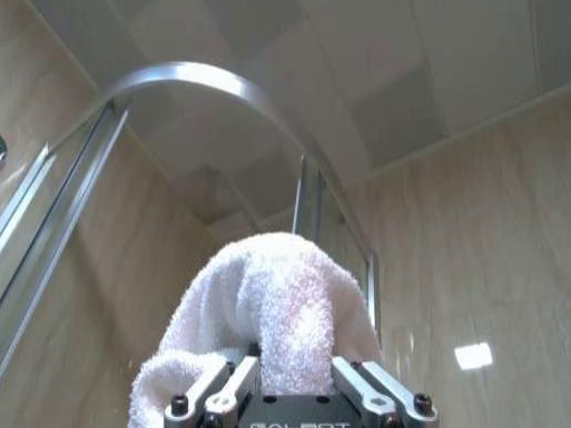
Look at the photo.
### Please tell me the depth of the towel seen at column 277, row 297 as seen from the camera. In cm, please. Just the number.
19.5

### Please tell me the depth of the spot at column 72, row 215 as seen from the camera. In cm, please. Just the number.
80.3

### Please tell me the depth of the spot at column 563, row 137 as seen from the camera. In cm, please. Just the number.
116.8

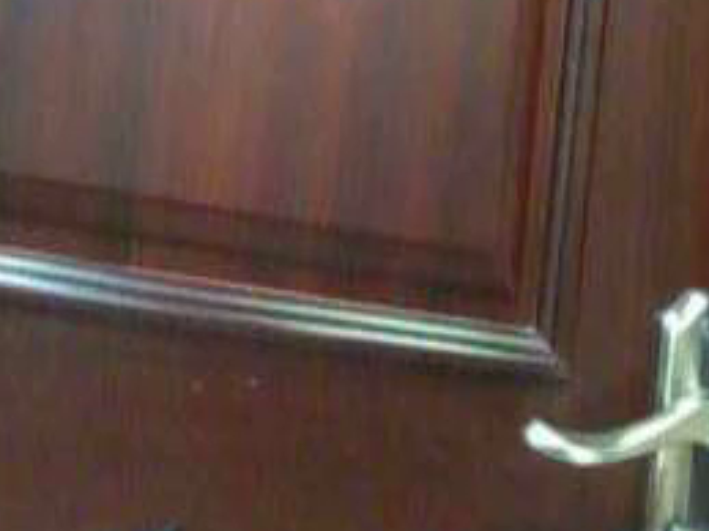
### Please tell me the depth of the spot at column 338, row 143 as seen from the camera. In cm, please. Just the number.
45.8

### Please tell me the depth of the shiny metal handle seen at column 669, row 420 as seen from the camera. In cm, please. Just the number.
43.7

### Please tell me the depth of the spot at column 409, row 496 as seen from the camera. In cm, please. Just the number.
46.9

